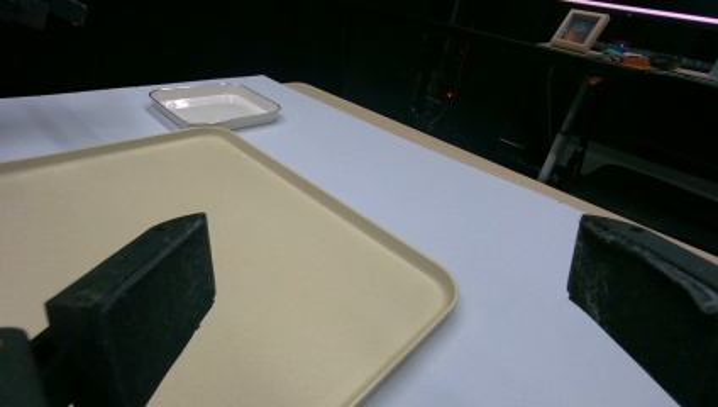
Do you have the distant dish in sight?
Yes

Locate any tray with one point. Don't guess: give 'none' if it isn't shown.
(253, 255)

